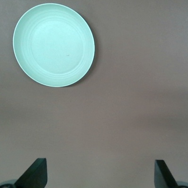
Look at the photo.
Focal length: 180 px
How far does the camera sit from the green plate at (54, 44)? I need it in cm.

54.3 cm.

Distance from camera to pixel (10, 180): does it exceed 95 cm?

No.

What's the distance to pixel (71, 48) from the camera position? I need it in cm.

53.9 cm.

